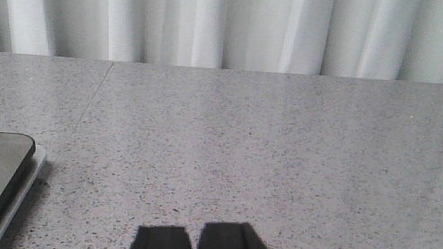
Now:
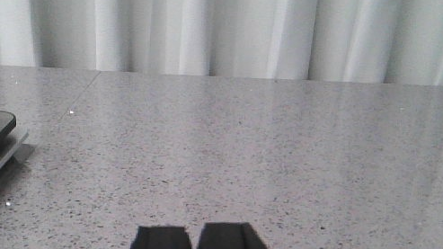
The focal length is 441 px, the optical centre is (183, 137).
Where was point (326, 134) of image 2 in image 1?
[334, 149]
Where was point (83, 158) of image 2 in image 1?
[98, 179]
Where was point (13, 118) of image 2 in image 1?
[32, 143]
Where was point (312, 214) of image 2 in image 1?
out of view
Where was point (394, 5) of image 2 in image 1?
[413, 2]
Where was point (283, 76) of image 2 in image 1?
[296, 70]
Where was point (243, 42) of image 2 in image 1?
[257, 35]
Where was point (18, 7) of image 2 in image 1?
out of view
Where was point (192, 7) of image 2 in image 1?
[206, 1]
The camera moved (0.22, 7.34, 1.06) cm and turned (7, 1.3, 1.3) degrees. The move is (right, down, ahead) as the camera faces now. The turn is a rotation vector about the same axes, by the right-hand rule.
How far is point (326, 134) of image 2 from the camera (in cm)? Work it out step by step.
In image 1: (334, 149)
Lens distortion: small
Without the rotation = (334, 149) rotated by (-7, -1.3, -1.3) degrees = (325, 200)
Parallax in y = 200 - 134 = 66 px
Pixels from centre = 200 - 137 = 63 px
Depth = (focal length * move down - pixels from centre * move ahead) / parallax = (441 * 7.34 - 63 * 1.06) / 66 = (3236.94 - 66.78) / 66 = 3170.16 / 66 = 48.0 cm
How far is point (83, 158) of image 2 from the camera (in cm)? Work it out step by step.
In image 1: (98, 179)
Lens distortion: small
Without the rotation = (98, 179) rotated by (-7, -1.3, -1.3) degrees = (87, 237)
Parallax in y = 237 - 158 = 79 px
Pixels from centre = 237 - 137 = 100 px
Depth = (focal length * move down - pixels from centre * move ahead) / parallax = (441 * 7.34 - 100 * 1.06) / 79 = (3236.94 - 106) / 79 = 3130.94 / 79 = 39.6 cm
